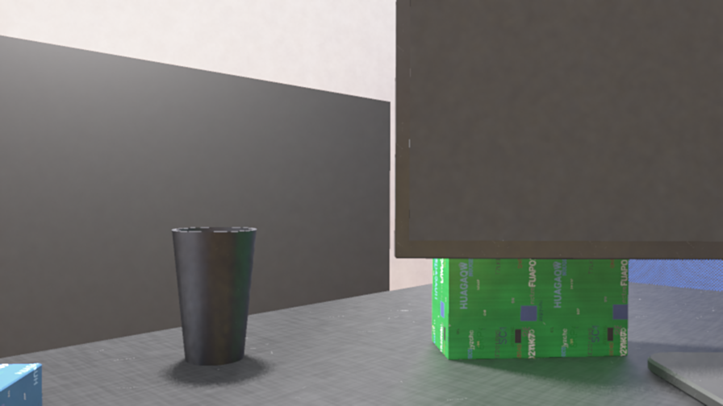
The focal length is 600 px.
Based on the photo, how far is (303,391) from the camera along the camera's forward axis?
40.9cm

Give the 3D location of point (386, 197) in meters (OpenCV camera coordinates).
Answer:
(0.052, -0.011, 1.264)

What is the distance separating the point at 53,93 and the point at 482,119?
0.633 metres

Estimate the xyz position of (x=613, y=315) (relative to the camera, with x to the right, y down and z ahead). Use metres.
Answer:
(0.209, 0.093, 0.498)

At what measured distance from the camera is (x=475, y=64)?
384 mm

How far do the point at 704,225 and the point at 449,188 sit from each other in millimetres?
165

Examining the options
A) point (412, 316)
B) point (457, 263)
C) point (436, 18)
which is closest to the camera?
point (436, 18)

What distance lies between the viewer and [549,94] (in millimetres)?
384

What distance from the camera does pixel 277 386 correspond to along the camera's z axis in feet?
1.374

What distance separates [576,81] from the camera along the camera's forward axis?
38.4 centimetres

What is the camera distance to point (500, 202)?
0.385 metres

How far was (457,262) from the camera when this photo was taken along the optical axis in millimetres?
485

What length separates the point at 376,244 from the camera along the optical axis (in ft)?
4.082

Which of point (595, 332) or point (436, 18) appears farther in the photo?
point (595, 332)

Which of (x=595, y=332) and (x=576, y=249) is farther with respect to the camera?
(x=595, y=332)

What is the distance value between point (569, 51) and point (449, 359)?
253 millimetres

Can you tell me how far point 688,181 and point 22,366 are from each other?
0.430 meters

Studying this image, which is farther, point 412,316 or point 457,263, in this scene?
point 412,316

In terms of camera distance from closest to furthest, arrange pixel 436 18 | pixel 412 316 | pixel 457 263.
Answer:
1. pixel 436 18
2. pixel 457 263
3. pixel 412 316

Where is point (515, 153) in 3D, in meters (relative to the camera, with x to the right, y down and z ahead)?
(0.098, -0.032, 0.385)

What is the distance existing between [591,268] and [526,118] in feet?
0.580

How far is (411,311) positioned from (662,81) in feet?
1.270

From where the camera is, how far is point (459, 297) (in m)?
0.486
